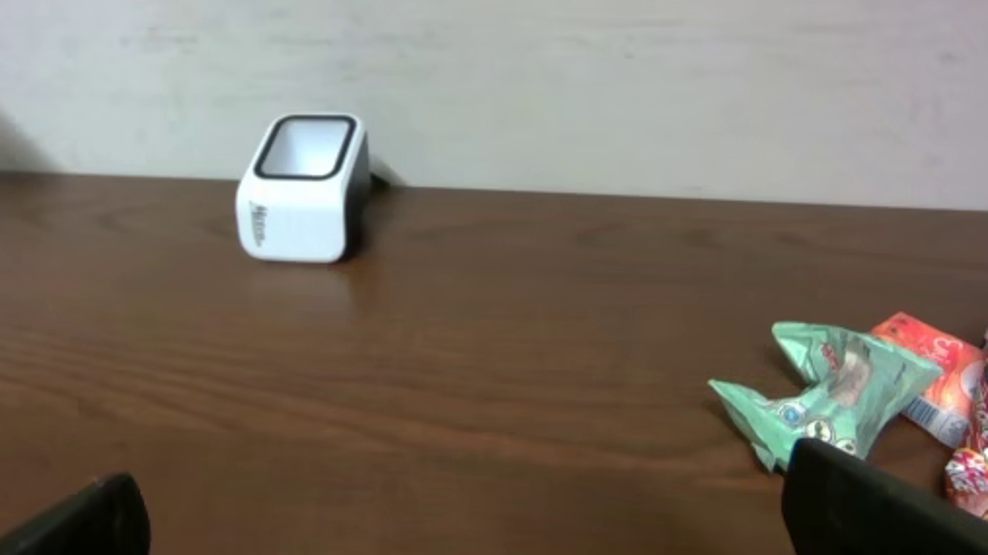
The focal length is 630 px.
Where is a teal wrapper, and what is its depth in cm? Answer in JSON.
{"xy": [866, 374], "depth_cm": 30.7}
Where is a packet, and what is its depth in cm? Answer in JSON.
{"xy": [940, 409], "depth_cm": 31.7}
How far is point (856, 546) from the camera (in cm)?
7.5
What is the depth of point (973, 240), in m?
0.507
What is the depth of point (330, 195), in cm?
48.0
